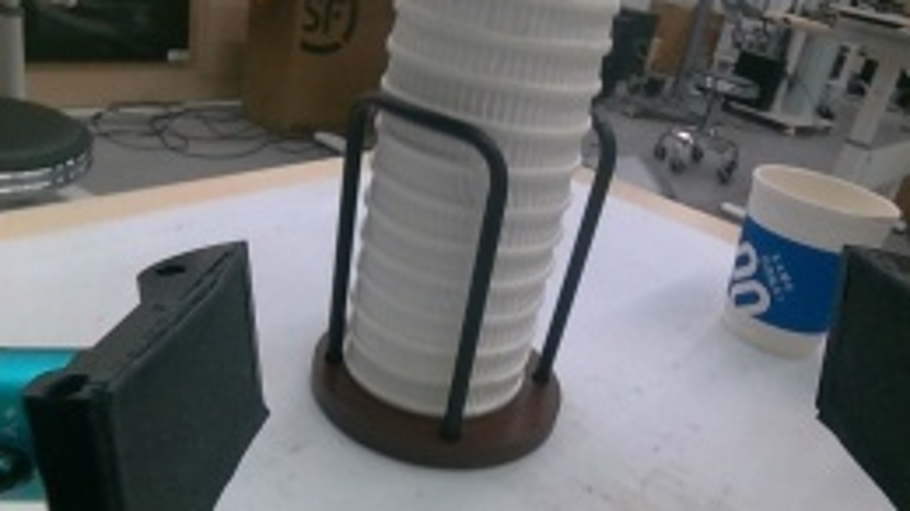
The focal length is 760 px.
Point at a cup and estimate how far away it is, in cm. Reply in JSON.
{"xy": [813, 215], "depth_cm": 39.1}
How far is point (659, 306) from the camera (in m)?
0.460
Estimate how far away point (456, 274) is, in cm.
26.9
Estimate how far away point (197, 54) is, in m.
2.682
